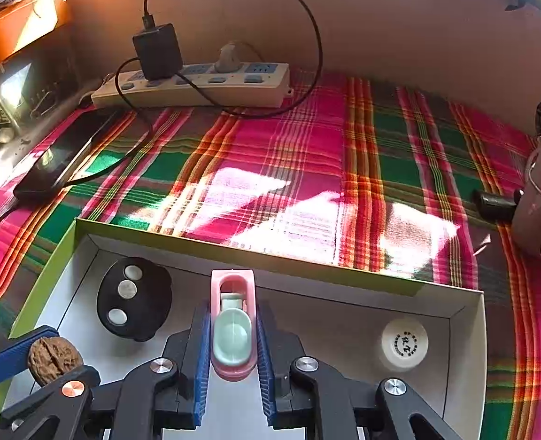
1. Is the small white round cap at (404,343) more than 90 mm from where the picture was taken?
yep
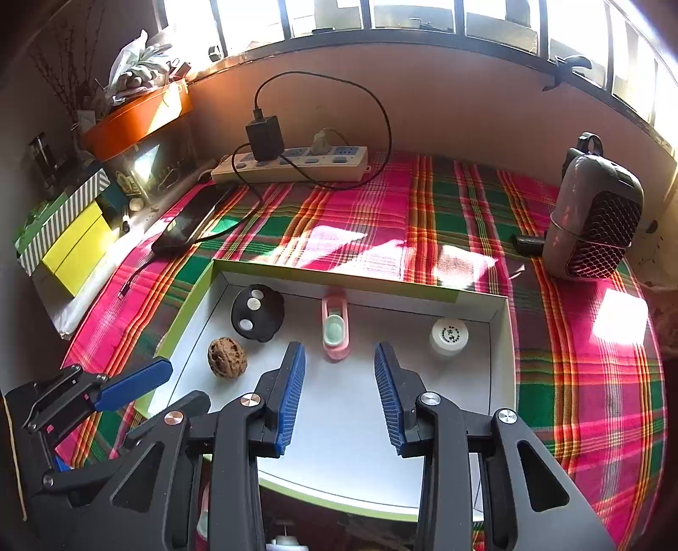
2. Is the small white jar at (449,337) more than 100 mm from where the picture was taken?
yep
